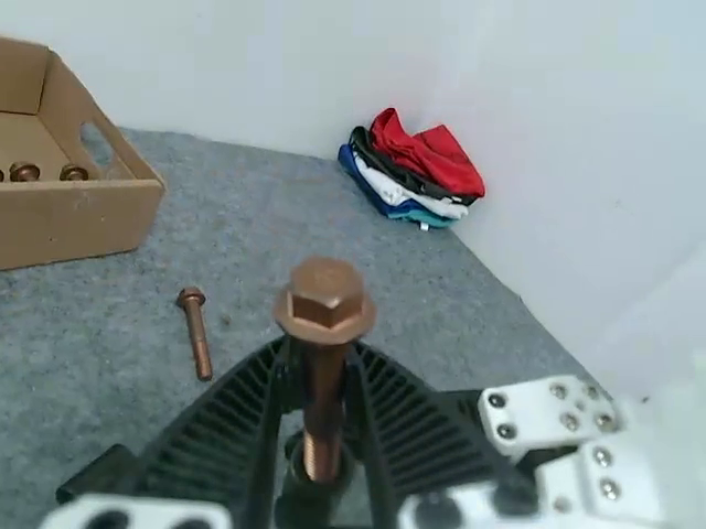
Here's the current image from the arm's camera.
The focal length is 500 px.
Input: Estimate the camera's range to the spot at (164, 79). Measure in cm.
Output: 52.3 centimetres
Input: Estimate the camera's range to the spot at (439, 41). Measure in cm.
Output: 71.9 centimetres
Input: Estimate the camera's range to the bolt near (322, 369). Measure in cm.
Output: 11.2 centimetres
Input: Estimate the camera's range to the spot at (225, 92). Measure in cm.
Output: 57.6 centimetres
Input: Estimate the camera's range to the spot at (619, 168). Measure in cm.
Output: 62.6 centimetres
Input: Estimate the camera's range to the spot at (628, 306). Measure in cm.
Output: 63.2 centimetres
